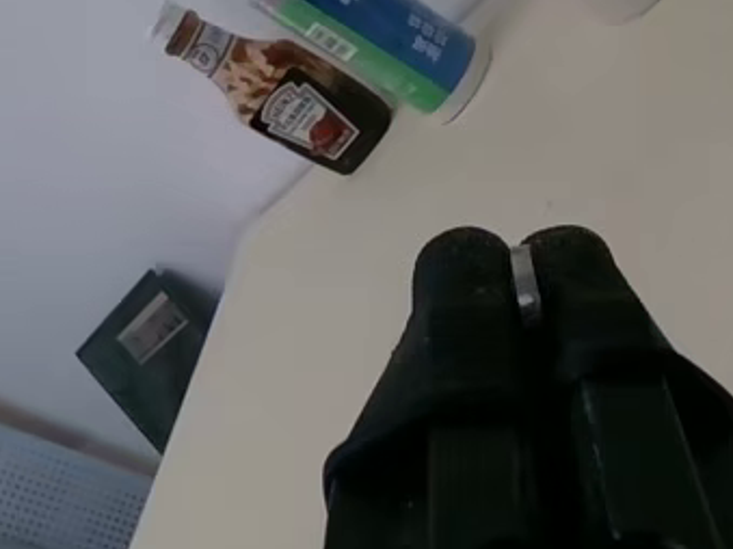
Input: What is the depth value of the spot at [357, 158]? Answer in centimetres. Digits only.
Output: 68.3
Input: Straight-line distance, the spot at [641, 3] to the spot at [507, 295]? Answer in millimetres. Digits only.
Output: 358
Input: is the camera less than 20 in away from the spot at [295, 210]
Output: no
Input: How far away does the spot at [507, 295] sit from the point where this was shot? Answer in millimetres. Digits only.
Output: 84
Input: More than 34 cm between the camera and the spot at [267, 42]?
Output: yes
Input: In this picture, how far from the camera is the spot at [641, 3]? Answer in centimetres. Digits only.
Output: 39.4
